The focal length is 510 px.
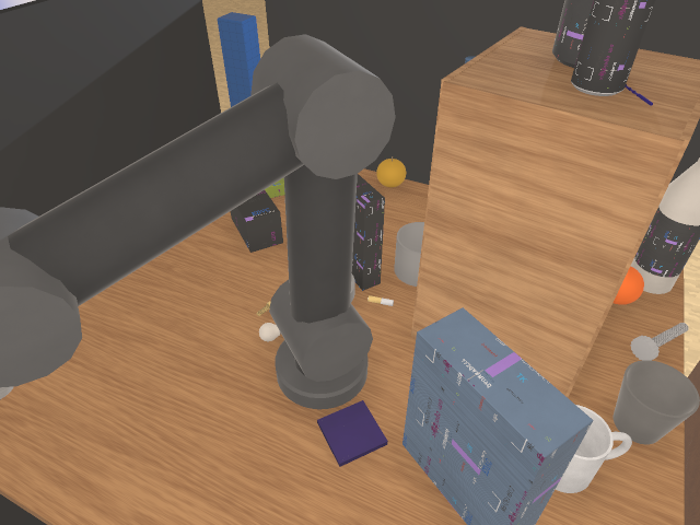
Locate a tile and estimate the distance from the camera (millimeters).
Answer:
(351,433), 689 millimeters

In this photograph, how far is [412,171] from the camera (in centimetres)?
152.0

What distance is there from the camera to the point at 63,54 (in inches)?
35.87

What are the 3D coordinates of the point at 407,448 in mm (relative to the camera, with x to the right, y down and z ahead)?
(76, 246, 677)

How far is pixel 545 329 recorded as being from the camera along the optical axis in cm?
65.8

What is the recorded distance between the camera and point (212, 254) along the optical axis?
98.8cm

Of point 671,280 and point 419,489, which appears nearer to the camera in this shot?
point 419,489

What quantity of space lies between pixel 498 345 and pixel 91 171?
0.886 meters

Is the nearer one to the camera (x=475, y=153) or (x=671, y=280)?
(x=475, y=153)

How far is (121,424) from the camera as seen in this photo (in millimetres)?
708

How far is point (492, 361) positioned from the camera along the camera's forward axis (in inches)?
20.07

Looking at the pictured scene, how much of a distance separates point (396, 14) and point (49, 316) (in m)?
1.147

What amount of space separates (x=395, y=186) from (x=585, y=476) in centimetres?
71.2

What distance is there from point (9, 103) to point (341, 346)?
692 millimetres

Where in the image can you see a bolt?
(650, 347)

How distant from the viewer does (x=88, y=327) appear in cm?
84.4

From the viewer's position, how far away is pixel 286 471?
2.157 feet

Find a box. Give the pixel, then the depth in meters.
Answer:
[258,222], 0.957 meters

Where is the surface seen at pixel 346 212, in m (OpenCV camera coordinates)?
(-0.004, -0.054, 0.560)

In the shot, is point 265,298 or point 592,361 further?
point 265,298
